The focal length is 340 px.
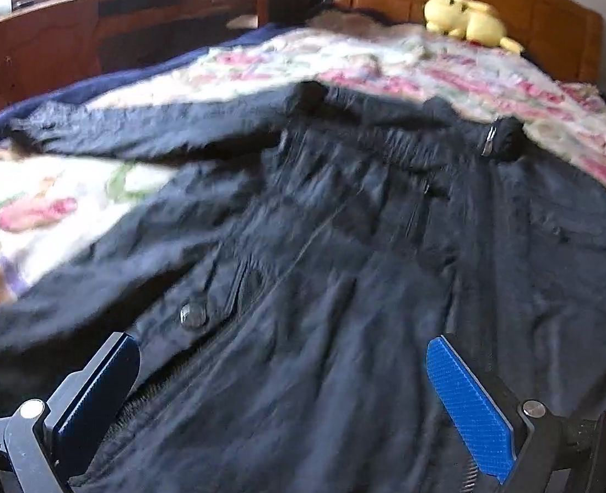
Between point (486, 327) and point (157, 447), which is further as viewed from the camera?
point (486, 327)

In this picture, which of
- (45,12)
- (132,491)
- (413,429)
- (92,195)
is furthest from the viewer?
(45,12)

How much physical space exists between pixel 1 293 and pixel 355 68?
0.818 metres

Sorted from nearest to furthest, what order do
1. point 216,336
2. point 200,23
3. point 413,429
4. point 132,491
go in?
point 132,491, point 413,429, point 216,336, point 200,23

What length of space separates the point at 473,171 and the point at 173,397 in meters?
0.393

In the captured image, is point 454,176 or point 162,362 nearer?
point 162,362

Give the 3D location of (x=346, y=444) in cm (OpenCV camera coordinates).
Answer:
(2.2, 9.8, 14.9)

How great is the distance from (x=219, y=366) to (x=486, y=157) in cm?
41.2

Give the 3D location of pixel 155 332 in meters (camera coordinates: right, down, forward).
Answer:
(-0.089, 0.053, 0.190)

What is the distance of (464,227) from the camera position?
29.9cm

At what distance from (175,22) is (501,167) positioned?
4.588 feet

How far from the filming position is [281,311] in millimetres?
212

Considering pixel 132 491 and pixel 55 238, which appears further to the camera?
pixel 55 238

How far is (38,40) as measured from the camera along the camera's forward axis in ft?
2.187

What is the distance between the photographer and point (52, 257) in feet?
0.800

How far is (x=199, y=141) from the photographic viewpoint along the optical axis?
0.349m

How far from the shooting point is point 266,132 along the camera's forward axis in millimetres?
357

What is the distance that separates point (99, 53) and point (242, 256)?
1170 millimetres

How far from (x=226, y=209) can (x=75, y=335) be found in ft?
0.534

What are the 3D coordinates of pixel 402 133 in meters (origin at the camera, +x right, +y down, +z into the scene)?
(0.130, -0.146, 0.415)

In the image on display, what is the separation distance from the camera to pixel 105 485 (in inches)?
4.40

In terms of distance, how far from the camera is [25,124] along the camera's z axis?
0.390 metres

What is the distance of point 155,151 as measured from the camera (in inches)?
14.18
